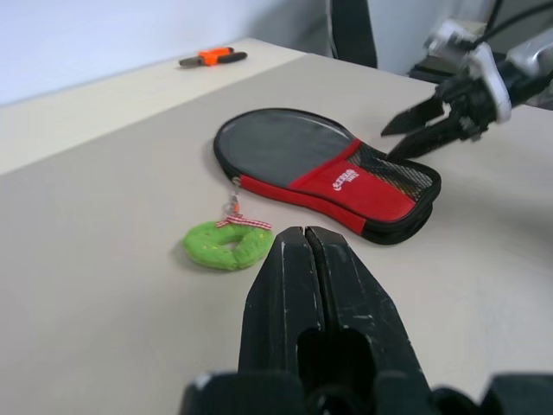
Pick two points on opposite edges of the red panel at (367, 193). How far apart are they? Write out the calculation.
Physical span ≈ 10.0 cm
Opposite edges: (316, 174), (410, 209)
Span in the image = √((410 − 316)² + (209 − 174)²) = 100 px
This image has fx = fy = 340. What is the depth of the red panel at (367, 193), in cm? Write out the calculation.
Depth = focal length × physical span / span in the image = 340 × 10.0 / 100 = 34.0 cm
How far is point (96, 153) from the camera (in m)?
0.420
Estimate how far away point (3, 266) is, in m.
0.280
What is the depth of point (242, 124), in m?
0.451
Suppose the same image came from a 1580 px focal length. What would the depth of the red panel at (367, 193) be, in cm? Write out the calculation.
Depth = focal length × physical span / span in the image = 1580 × 10.0 / 100 = 158.0 cm
